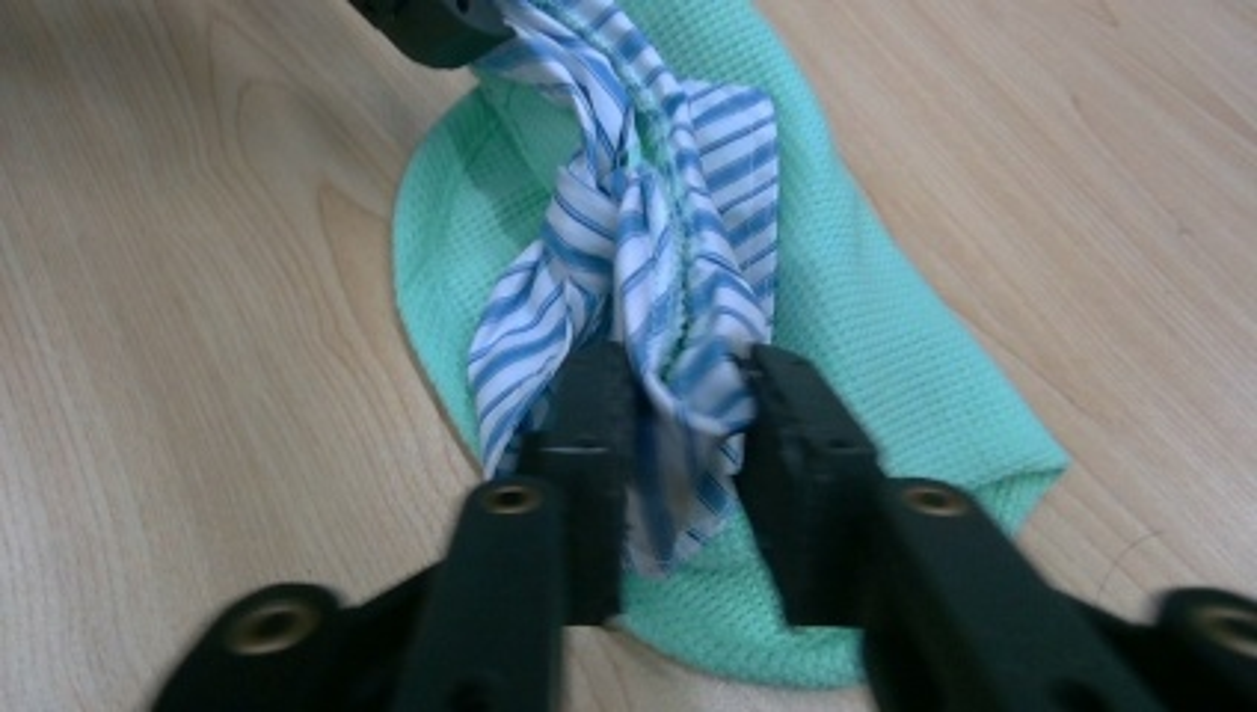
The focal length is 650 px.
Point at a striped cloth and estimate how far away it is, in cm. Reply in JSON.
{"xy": [644, 274], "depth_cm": 9.8}
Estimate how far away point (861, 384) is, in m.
0.138
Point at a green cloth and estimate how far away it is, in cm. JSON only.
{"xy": [950, 422], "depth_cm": 14.3}
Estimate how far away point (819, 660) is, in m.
0.118
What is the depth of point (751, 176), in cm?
14.1
